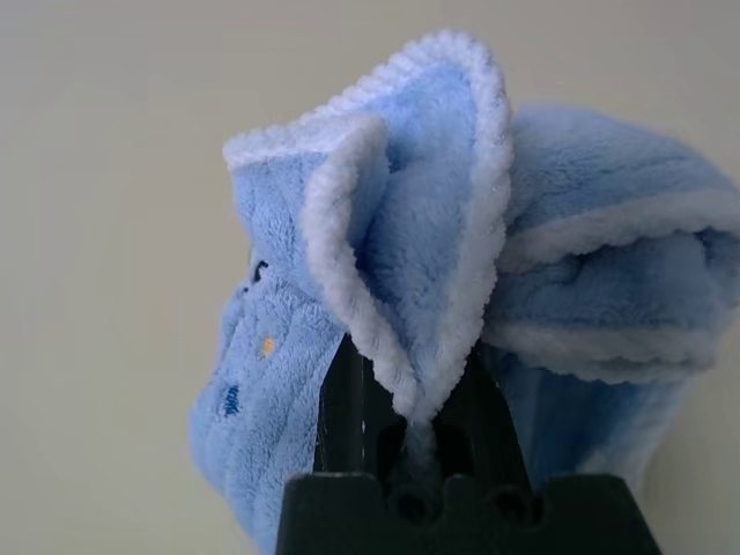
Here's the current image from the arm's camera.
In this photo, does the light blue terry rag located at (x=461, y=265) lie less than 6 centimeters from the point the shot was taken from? No
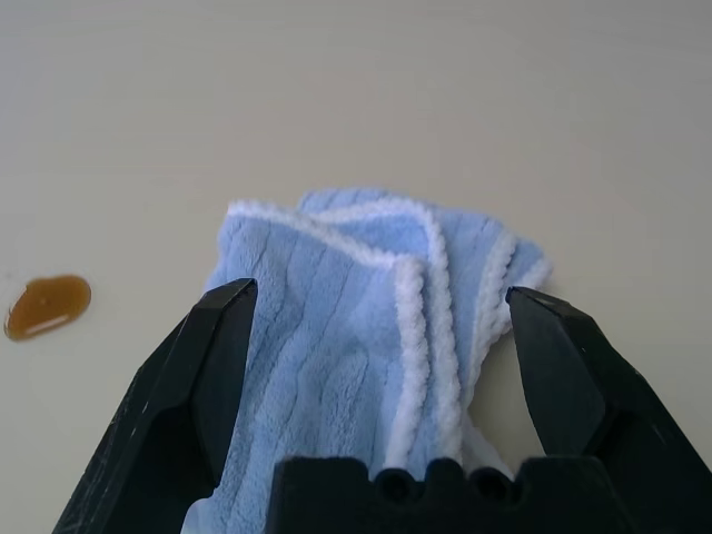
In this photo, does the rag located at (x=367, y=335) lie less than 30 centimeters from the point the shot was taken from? Yes
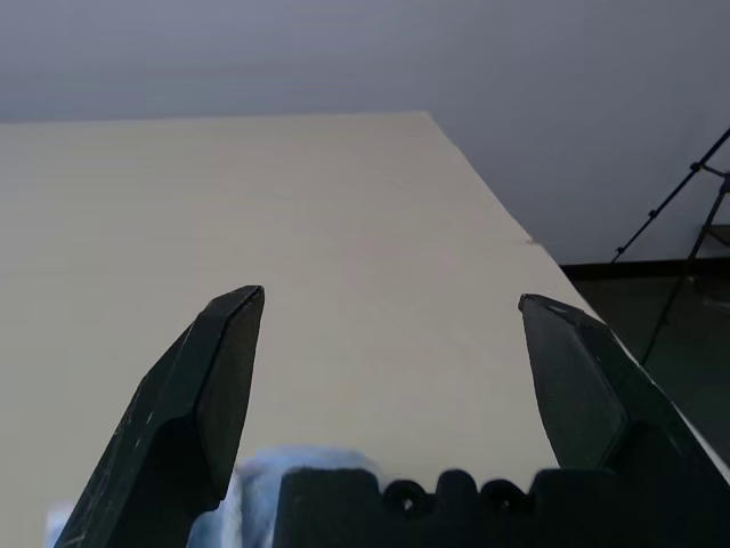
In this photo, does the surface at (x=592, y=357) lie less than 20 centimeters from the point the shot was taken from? Yes
